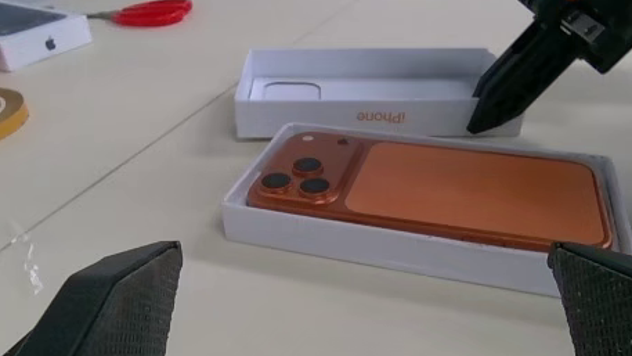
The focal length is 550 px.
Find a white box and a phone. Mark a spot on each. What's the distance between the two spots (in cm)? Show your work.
White box: at (393, 250), depth ≈ 23.2 cm
Phone: at (372, 171), depth ≈ 26.6 cm
Difference in the image plane ≈ 3.6 cm
Depth difference = 26.6 - 23.2 = 3.4 cm
Straight-line distance = √(difference in the image plane² + depth difference²) = √(3.6² + 3.4²) = 5.0 cm
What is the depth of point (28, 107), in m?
0.41
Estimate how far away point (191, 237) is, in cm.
26.2
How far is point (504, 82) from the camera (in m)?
0.31
